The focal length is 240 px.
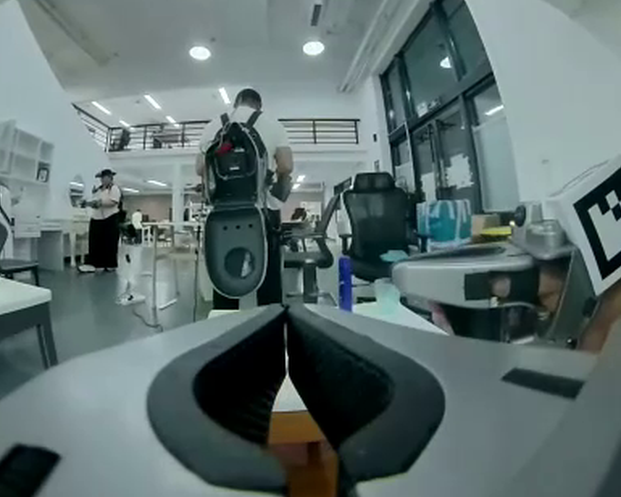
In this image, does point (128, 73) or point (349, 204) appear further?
point (128, 73)

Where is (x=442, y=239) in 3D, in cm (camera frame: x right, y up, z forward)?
(132.0, 4.4, 235.3)

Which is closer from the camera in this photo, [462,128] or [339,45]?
[462,128]

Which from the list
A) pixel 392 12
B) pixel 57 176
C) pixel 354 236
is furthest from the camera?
pixel 392 12

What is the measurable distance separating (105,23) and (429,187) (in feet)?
25.947

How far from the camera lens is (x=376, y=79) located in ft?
16.531

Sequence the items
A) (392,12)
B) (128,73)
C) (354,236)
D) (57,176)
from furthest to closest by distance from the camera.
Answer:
(128,73) → (392,12) → (57,176) → (354,236)

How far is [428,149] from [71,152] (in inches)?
245.04

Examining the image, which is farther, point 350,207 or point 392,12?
point 392,12

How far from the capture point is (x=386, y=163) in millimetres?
5253

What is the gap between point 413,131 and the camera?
4.330 meters

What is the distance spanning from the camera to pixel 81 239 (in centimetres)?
296.9

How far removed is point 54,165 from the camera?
2256 millimetres

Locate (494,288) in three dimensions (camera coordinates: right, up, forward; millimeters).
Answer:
(129, -34, 159)

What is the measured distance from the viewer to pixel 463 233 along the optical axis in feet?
7.560

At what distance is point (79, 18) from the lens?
234.1cm

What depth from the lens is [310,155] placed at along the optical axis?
232.59 inches

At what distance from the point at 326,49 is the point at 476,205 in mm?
5110

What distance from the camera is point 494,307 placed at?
16.8cm

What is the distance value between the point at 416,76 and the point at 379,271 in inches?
179.57

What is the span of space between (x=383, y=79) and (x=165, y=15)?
547.4 cm

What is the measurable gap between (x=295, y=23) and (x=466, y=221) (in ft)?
17.914

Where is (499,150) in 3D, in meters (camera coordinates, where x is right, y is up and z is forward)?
(2.520, 1.120, 2.650)
